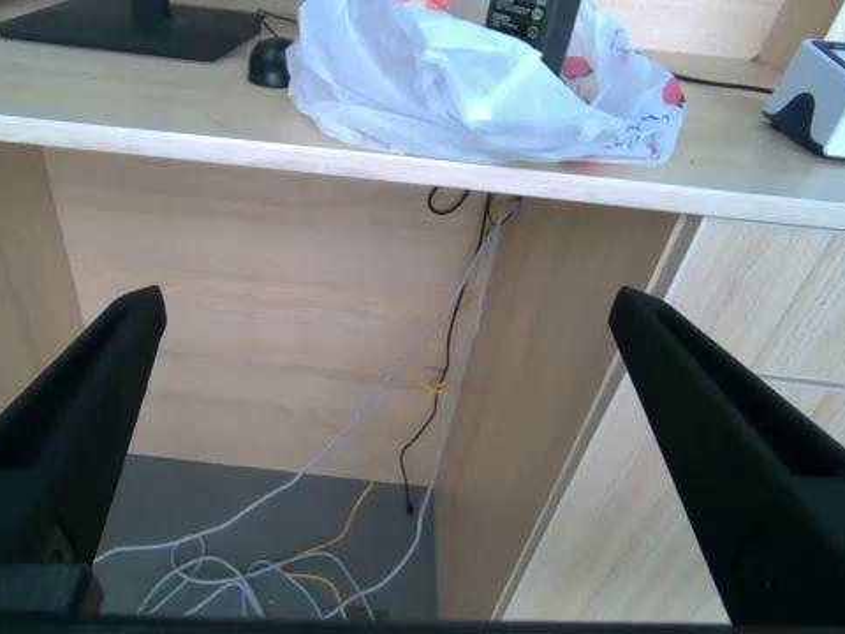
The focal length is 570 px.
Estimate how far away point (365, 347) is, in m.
1.063
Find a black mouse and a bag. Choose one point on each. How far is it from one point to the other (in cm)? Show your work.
Black mouse: pixel (266, 60), depth ≈ 49.5 cm
Bag: pixel (414, 81), depth ≈ 30.0 cm
Offset across the image ≈ 14.6 cm
Depth offset = 49.5 − 30.0 = 19.5 cm
Straight-line distance = √(offset across the image² + depth offset²) = √(14.6² + 19.5²) = 24.4 cm
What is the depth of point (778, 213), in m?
0.380
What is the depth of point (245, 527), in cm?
117.6
